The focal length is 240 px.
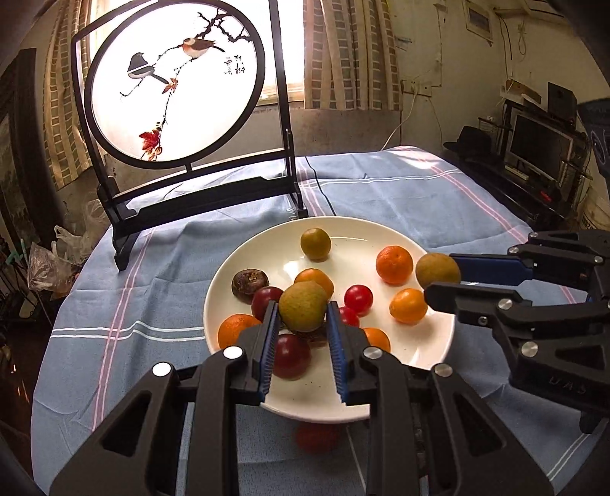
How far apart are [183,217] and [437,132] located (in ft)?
4.293

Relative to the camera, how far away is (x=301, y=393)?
172 millimetres

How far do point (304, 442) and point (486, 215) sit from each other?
1.535 ft

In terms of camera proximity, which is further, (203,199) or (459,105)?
(459,105)

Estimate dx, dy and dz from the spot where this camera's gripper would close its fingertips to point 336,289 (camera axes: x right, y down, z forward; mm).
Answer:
(39, 9, 132)

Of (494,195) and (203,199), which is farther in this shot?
(494,195)

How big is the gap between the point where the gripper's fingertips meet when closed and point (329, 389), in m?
0.097

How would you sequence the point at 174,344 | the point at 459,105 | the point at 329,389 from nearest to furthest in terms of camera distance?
the point at 329,389, the point at 174,344, the point at 459,105

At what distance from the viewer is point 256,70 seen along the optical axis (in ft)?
0.911

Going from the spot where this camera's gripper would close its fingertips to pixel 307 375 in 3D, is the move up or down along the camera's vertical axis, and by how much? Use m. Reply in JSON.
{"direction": "down", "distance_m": 0.075}

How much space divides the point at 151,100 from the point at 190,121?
0.077 meters

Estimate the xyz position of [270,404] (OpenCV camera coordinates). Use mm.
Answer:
(-23, 112, 144)

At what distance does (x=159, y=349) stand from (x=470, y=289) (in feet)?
0.936

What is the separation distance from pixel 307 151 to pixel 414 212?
80.1 centimetres

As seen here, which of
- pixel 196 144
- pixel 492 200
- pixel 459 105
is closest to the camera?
pixel 196 144

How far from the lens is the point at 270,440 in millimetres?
145

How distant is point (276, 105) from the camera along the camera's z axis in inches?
34.85

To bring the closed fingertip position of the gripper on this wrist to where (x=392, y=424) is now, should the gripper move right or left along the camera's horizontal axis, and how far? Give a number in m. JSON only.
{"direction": "right", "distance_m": 0.024}

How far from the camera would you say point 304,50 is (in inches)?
25.37

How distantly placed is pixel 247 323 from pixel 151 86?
36.0 centimetres

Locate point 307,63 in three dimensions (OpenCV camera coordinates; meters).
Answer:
(0.023, -0.713, 0.683)

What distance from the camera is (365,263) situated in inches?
11.33

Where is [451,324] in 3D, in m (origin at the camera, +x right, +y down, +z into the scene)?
(0.138, 0.068, 0.177)

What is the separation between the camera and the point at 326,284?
9.22 inches

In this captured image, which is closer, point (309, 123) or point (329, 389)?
point (329, 389)

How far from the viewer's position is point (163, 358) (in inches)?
8.01

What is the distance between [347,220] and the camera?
1.039 ft
